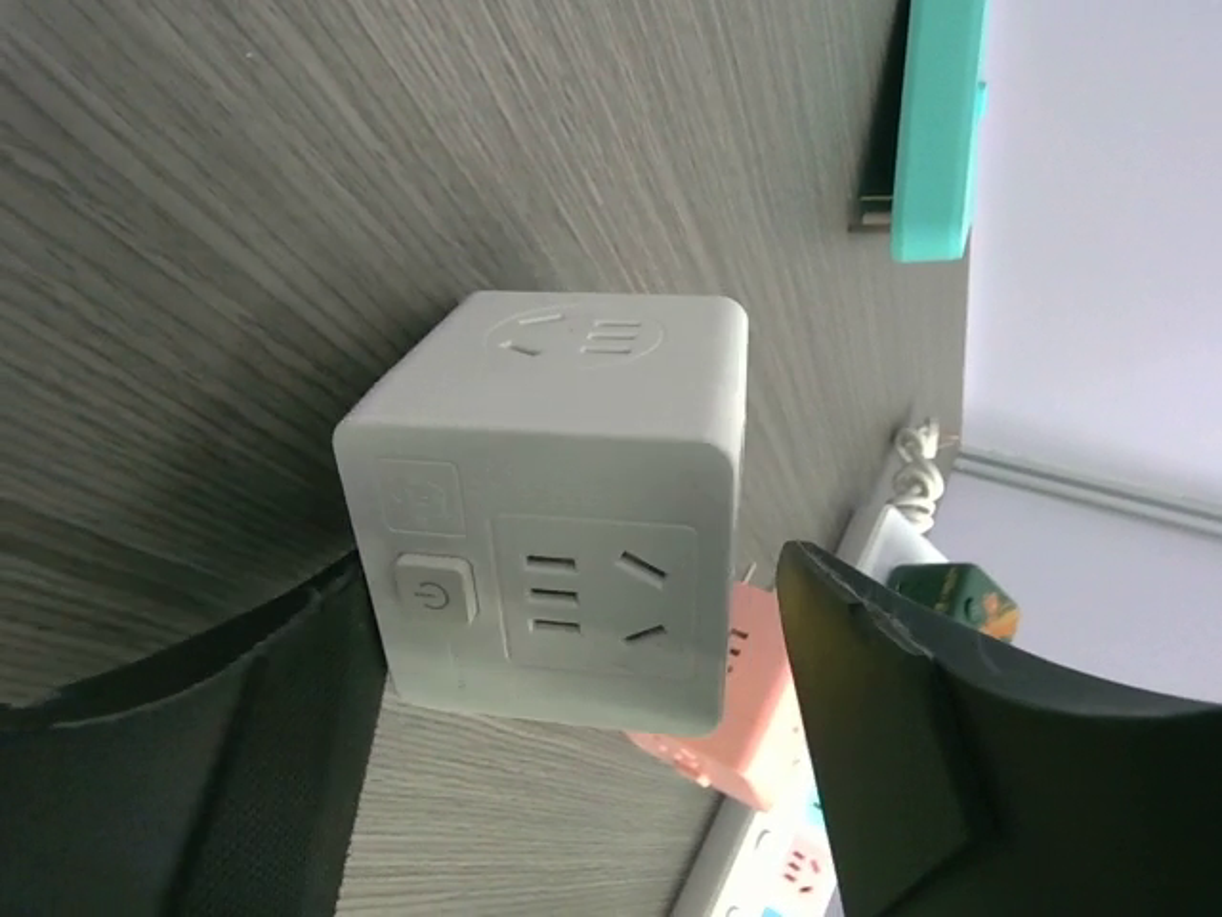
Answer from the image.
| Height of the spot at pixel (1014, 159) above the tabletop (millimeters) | 25 |
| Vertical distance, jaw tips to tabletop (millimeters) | 41 |
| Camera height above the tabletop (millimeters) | 114 |
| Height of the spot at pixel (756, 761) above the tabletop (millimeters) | 58 |
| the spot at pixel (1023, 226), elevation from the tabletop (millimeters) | 37 |
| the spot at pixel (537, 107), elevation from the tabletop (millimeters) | 0 |
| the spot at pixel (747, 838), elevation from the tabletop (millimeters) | 25 |
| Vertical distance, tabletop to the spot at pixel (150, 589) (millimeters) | 0 |
